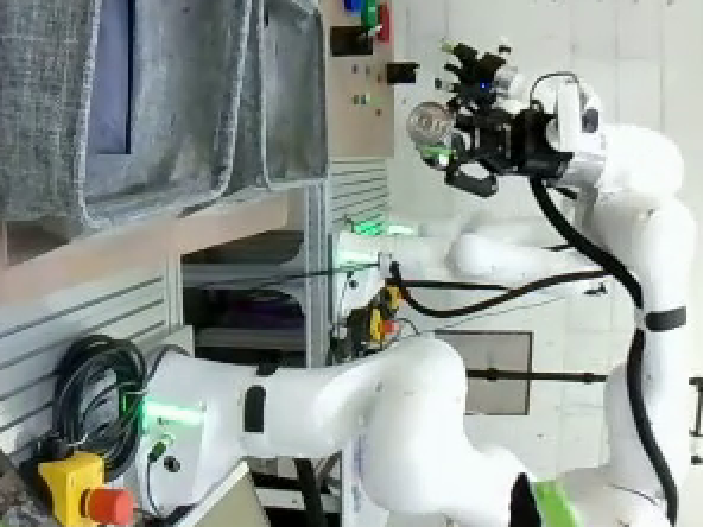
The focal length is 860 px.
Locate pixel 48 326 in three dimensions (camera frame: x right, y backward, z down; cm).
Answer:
(-31.1, -84.6, 6.4)

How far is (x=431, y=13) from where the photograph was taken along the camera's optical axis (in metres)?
3.51

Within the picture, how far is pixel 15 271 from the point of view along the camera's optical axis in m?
0.56

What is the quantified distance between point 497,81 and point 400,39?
264.7 cm

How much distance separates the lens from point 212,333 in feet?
8.29

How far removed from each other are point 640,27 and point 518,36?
510 mm

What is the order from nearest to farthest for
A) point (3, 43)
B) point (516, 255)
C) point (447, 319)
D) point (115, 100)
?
1. point (3, 43)
2. point (115, 100)
3. point (516, 255)
4. point (447, 319)

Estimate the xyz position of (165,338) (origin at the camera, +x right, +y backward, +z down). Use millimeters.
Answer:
(-244, -1109, 98)

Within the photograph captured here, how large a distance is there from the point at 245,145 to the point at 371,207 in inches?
74.57

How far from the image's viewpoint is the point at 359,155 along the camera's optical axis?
8.136ft

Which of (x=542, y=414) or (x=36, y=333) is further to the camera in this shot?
(x=542, y=414)

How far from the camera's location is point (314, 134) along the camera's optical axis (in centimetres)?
107.5

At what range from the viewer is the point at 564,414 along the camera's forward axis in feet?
11.56

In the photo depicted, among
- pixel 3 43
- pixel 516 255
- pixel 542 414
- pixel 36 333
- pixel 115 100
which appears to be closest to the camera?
pixel 3 43

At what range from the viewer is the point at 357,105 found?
7.841 ft

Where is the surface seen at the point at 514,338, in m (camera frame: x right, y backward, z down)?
(0.515, -2.672, 0.231)

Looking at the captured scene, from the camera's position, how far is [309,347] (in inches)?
79.85

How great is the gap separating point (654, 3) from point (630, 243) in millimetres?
2713

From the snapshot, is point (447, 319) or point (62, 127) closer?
point (62, 127)

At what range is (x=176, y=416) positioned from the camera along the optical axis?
998 mm

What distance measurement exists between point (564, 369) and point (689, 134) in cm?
109.7

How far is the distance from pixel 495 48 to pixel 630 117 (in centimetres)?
62.3
